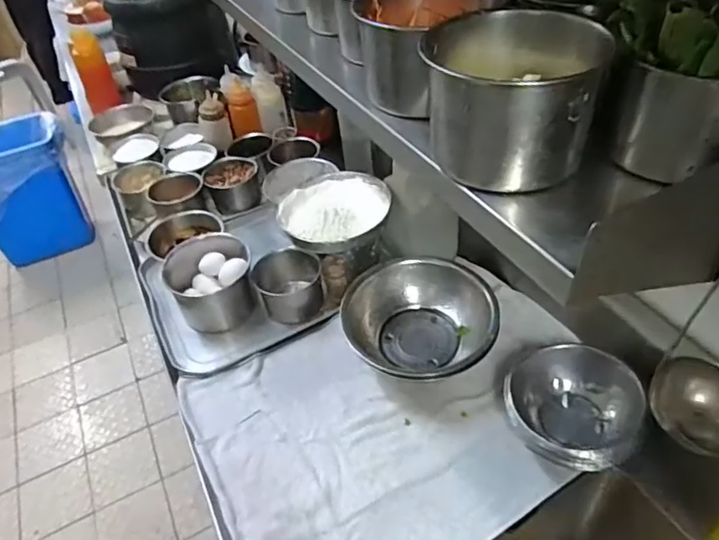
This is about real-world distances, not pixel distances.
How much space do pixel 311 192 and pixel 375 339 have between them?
32.3 centimetres

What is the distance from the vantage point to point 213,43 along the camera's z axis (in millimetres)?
1449

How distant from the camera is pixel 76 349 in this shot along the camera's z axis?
2012 mm

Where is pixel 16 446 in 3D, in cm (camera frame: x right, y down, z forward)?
(-109.9, 56.4, 173.0)

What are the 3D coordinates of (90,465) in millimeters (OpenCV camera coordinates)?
(-824, 598, 1665)

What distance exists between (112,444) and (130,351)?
0.37m

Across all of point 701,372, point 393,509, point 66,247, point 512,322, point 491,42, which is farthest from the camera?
point 66,247

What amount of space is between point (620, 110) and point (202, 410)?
0.69 metres

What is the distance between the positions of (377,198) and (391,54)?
1.514 ft

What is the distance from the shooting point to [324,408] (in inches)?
32.67

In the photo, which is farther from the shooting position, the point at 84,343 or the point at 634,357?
the point at 84,343

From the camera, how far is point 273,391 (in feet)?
2.81

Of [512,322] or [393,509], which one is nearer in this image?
[393,509]

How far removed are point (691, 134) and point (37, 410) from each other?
80.18 inches

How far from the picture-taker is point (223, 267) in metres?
0.98

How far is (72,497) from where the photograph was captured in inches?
62.53

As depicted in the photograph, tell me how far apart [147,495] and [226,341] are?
911 mm

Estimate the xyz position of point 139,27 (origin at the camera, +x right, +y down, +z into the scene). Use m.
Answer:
(-0.588, -0.648, 1.411)

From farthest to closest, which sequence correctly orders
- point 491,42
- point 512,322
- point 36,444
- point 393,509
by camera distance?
point 36,444 → point 512,322 → point 393,509 → point 491,42

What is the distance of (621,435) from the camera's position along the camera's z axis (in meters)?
0.70

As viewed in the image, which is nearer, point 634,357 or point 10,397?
point 634,357

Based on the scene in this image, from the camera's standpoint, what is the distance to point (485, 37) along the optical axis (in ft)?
1.61

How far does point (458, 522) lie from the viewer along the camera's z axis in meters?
0.70
